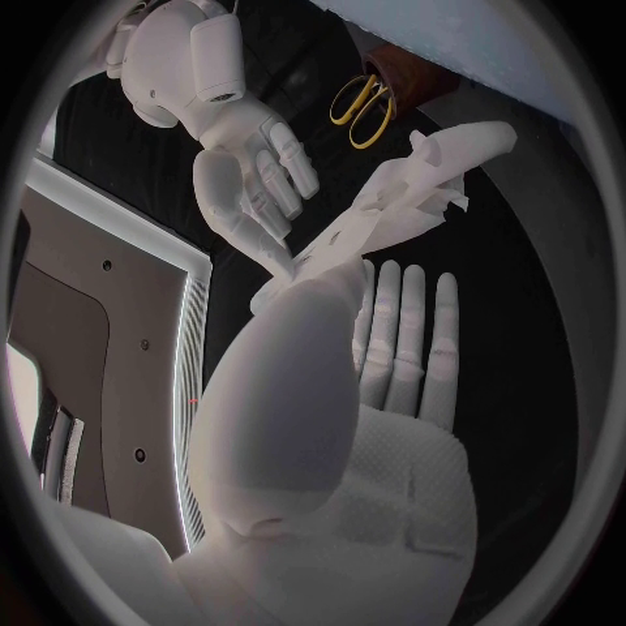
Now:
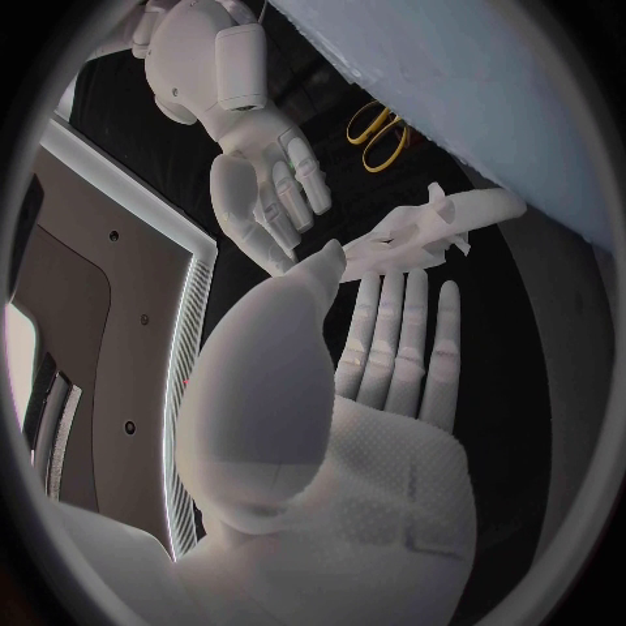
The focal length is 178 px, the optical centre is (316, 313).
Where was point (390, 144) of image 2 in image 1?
[376, 118]
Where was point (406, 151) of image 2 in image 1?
[392, 124]
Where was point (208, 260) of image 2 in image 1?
[203, 276]
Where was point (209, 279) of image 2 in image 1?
[206, 295]
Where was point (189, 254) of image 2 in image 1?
[184, 273]
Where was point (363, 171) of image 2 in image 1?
[350, 153]
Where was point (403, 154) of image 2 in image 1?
[390, 127]
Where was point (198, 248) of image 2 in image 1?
[192, 265]
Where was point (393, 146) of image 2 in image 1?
[379, 120]
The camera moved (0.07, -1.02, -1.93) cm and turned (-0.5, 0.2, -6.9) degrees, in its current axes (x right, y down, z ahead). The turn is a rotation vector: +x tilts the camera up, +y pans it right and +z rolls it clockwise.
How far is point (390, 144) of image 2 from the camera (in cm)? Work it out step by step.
In image 1: (376, 118)
Lens distortion: too large to triangulate
Depth ≈ 19.8 cm
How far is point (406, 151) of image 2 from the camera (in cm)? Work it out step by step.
In image 1: (392, 124)
Lens distortion: too large to triangulate
Depth ≈ 18.2 cm
